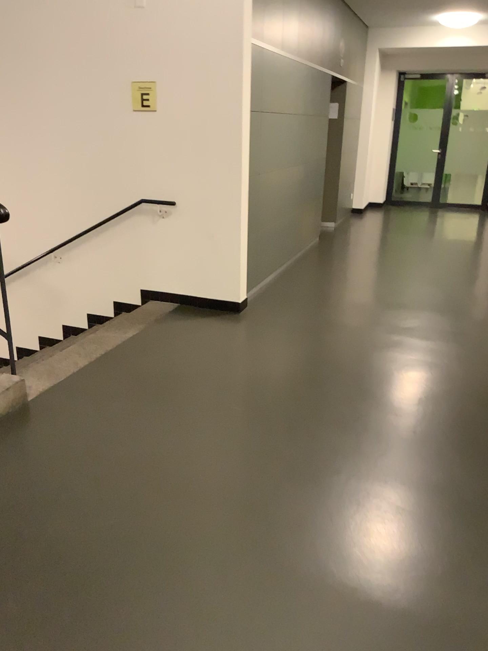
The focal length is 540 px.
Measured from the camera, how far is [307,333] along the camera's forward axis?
412 centimetres

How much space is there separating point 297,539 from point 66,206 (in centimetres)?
383

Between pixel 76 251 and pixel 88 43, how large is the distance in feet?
5.72

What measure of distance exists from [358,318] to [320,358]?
92 cm

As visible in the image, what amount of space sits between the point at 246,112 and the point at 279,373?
6.75ft

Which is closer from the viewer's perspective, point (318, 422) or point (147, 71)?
point (318, 422)

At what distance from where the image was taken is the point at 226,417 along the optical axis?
2924mm

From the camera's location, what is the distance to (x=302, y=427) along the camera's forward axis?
2.84 meters

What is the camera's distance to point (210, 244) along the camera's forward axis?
4512 mm

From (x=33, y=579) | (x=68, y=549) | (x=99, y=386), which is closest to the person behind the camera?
(x=33, y=579)

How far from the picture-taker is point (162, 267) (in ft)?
15.6

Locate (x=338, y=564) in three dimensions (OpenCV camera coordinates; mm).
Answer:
(343, 888, 1947)

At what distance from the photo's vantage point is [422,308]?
471 cm

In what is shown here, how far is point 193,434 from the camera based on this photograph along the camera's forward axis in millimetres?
2750

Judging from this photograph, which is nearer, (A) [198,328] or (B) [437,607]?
(B) [437,607]

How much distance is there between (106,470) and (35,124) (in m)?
3.48

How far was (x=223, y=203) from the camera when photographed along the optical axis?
4.34m

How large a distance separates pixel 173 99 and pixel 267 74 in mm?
923

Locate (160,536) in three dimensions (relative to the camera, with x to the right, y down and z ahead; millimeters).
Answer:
(-316, 833, 2062)

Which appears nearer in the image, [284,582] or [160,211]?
[284,582]

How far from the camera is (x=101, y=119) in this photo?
4496 mm

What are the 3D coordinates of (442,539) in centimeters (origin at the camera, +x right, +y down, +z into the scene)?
(77, 85, 208)

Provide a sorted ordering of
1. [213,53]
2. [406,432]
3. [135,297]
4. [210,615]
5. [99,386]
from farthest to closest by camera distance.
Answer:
[135,297], [213,53], [99,386], [406,432], [210,615]
